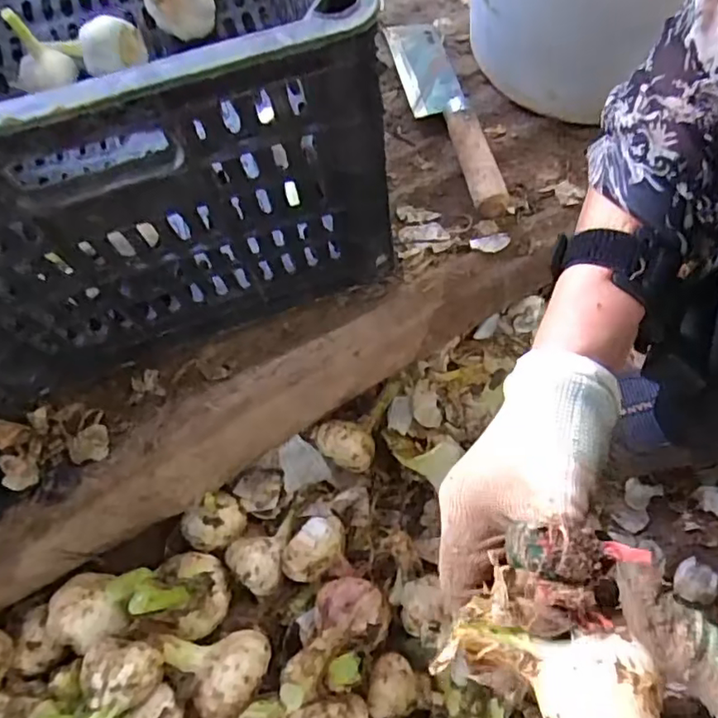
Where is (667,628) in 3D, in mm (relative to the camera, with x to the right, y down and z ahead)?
(115, 100, 204)

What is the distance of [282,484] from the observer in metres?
0.492

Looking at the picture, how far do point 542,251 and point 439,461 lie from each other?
193mm

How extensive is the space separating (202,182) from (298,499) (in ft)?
0.868

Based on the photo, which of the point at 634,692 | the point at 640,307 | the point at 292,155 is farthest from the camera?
the point at 292,155

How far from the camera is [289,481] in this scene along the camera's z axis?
488 mm

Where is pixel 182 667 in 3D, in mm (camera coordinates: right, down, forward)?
(-118, 214, 424)

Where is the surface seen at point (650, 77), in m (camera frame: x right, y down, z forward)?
(0.154, -0.148, 0.291)

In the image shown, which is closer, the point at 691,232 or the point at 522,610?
the point at 522,610

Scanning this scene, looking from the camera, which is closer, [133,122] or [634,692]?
[634,692]

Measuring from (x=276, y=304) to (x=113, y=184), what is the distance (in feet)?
0.559

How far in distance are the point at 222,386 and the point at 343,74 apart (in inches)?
9.64

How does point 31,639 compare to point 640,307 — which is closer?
point 640,307

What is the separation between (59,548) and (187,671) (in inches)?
4.78

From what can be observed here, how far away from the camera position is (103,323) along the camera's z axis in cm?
42.6

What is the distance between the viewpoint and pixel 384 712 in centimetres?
39.2

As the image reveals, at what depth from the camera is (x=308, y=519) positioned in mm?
461

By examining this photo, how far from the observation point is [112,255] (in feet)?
1.201

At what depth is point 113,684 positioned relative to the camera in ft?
1.286

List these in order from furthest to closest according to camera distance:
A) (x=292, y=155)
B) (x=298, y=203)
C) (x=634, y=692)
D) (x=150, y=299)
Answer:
1. (x=150, y=299)
2. (x=298, y=203)
3. (x=292, y=155)
4. (x=634, y=692)

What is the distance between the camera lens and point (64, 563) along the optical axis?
0.436m

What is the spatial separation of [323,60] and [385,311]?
21.6 centimetres

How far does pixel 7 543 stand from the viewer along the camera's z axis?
418 millimetres
